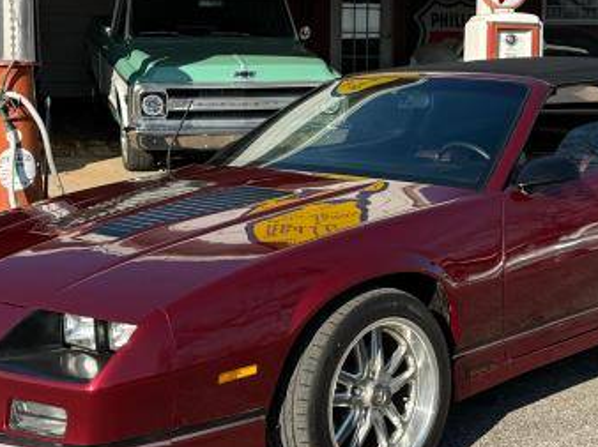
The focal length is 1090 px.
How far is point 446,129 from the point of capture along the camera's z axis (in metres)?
4.20

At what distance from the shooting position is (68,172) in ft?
33.6

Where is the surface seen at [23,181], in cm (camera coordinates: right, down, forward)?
(-196, -31, 784)

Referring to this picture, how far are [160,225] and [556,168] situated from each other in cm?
142

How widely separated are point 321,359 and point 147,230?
77 cm

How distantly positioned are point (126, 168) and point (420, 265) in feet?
22.0

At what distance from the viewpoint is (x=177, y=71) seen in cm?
933

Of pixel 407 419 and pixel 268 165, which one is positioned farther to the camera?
pixel 268 165

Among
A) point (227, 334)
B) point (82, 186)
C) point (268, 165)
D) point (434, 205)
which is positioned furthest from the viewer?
point (82, 186)

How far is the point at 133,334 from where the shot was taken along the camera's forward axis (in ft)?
9.56

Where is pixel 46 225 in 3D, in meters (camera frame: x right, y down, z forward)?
(-0.88, 0.00, 3.83)

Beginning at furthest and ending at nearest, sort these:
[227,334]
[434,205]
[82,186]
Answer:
[82,186] → [434,205] → [227,334]

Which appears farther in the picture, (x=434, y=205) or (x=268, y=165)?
(x=268, y=165)

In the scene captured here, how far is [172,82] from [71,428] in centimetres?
660

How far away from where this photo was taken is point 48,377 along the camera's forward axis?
2915 millimetres

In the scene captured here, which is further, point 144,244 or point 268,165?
point 268,165

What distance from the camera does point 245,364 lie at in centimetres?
303

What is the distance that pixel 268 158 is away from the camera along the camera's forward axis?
178 inches

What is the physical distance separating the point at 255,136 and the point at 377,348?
1.71 meters

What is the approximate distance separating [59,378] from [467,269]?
1407mm

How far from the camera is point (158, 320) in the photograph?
2935mm

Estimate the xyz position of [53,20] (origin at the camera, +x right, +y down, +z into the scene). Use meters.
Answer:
(-3.72, -3.09, 16.49)

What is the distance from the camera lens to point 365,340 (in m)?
3.38
